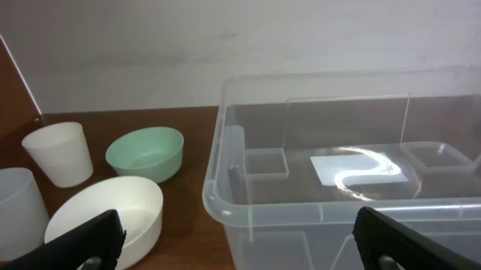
If you covered the half of the photo that doesn't show the mint green bowl seen at (x=144, y=154), which half would stay visible, right or left? Left
Suppose a robot must pull the container seen at (x=318, y=156), not push it, so it ends up further off-centre in the image. Which side of the container seen at (x=318, y=156) should the gripper hold, left or right? Right
